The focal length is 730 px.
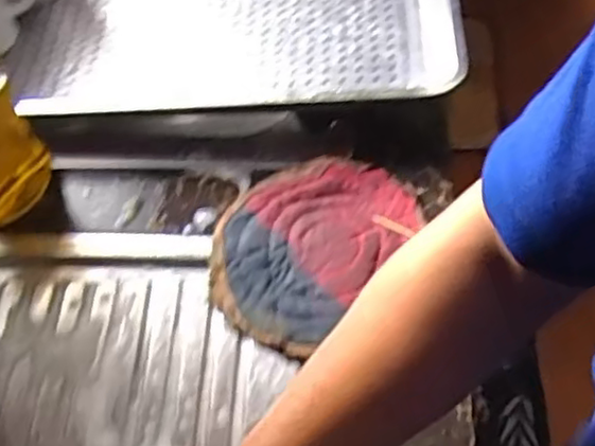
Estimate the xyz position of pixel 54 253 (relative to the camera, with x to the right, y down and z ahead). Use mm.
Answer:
(-224, 28, 677)

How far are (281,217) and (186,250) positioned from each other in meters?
0.09

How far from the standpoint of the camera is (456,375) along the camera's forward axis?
0.42 meters

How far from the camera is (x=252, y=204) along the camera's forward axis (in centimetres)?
68.1

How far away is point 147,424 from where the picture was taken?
1.909 feet

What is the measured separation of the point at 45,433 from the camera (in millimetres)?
575

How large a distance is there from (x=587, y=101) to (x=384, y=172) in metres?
0.38

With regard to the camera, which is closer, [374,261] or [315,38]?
[374,261]

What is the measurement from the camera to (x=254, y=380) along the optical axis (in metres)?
0.60

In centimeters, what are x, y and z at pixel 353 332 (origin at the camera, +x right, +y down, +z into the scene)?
(3.3, 6.3, 42.3)

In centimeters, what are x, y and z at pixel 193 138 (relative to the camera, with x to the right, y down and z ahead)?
(-10.4, -8.6, 73.3)

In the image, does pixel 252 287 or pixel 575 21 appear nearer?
pixel 252 287

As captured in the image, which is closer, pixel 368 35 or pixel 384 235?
pixel 384 235

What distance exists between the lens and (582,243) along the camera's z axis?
14.34 inches

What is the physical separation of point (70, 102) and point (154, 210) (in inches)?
5.36

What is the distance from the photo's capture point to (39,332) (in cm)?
61.8

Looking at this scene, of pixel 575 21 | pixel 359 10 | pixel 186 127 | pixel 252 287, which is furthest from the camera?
pixel 575 21

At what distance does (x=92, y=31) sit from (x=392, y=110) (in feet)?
1.15

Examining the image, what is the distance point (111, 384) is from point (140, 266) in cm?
10.9

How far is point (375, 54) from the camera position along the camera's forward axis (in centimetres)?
75.9

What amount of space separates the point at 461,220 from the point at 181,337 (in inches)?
11.61

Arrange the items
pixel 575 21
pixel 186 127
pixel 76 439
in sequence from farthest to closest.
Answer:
pixel 575 21
pixel 186 127
pixel 76 439

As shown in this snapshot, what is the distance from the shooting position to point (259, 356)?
608 millimetres
